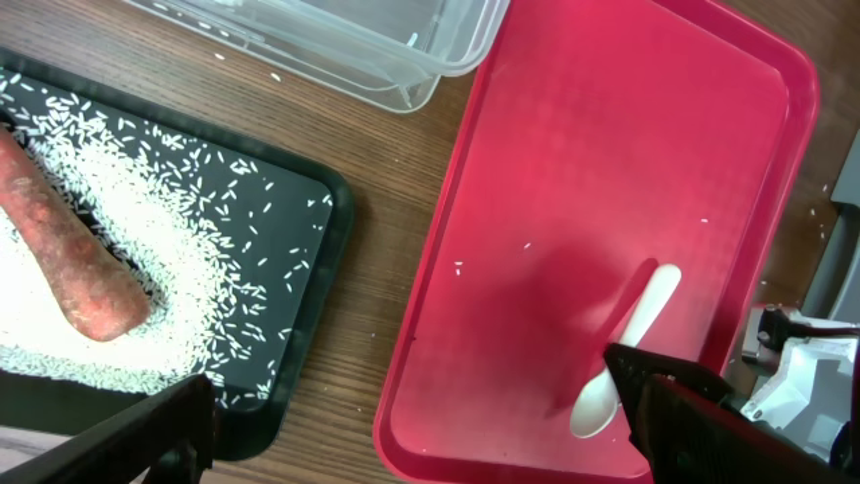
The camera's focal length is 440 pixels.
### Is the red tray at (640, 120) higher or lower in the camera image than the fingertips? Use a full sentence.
In the camera image, the red tray at (640, 120) appears higher than the fingertips.

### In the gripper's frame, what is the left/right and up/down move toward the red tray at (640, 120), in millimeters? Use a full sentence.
To face the red tray at (640, 120) head-on, the hand should translate 164mm right and 9mm up.

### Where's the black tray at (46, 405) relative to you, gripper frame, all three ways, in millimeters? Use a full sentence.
The arm brings its fingertips to the black tray at (46, 405) by translating the gripper 223mm left, 123mm down and 113mm forward.

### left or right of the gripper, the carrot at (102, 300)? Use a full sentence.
Aligning the TCP with the carrot at (102, 300) requires a shift to the left.

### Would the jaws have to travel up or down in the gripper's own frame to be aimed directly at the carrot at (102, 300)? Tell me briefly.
It's down in the gripper's frame.

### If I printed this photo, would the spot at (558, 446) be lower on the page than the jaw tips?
Yes.

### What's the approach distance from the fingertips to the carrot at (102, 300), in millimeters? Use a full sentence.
The approach-axis offset between the TCP and the carrot at (102, 300) is 122mm.

